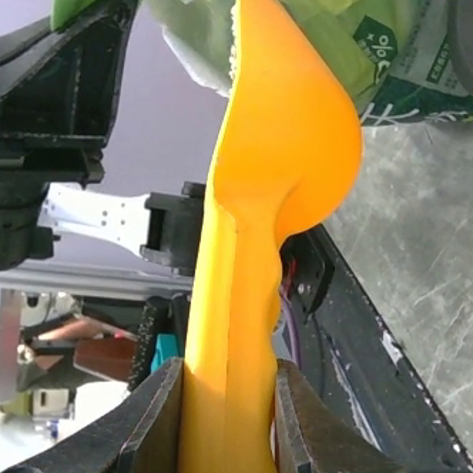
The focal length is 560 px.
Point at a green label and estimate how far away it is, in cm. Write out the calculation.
Location: (375, 37)
Edge pixels: (364, 53), (395, 38)
Size in the image = √((395 - 364)² + (53 - 38)²) = 34 px
Physical size ≈ 1.7 cm
Distance = focal length × physical size / size in the image = 560 × 1.7 / 34 = 28.0 cm
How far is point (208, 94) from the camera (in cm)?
76.9
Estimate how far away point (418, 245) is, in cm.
38.4
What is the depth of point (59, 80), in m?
0.298
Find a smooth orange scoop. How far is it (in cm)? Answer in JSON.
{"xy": [287, 160], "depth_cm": 16.1}
